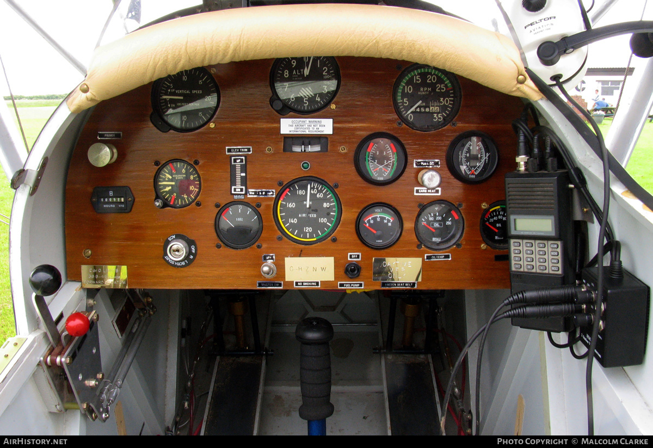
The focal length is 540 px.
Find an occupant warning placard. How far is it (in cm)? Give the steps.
Position in the image: (307, 126)
Edges: (281, 125), (332, 126)
Apparent size = √((332 − 281)² + (126 − 125)²) = 51 px
Real size ≈ 6.5 cm
Depth = focal length × real size ÷ apparent size = 540 × 6.5 ÷ 51 = 68.8 cm
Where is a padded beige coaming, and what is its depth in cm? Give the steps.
Position in the image: (301, 40)
Edges: (96, 50), (510, 40)
Apparent size = √((510 − 96)² + (50 − 40)²) = 414 px
Real size ≈ 41.3 cm
Depth = focal length × real size ÷ apparent size = 540 × 41.3 ÷ 414 = 53.9 cm
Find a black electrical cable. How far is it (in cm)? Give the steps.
Position in the image: (599, 257)
Edges: (558, 76), (591, 434)
Apparent size = √((591 − 558)² + (434 − 76)²) = 360 px
Real size ≈ 32.5 cm
Depth = focal length × real size ÷ apparent size = 540 × 32.5 ÷ 360 = 48.8 cm
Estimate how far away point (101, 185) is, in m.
0.700
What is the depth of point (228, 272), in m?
0.710
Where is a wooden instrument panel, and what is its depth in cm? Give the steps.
Position in the image: (274, 172)
Edges: (68, 195), (512, 169)
Apparent size = √((512 − 68)² + (195 − 169)²) = 445 px
Real size ≈ 57.1 cm
Depth = focal length × real size ÷ apparent size = 540 × 57.1 ÷ 445 = 69.3 cm
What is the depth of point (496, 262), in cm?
70.0
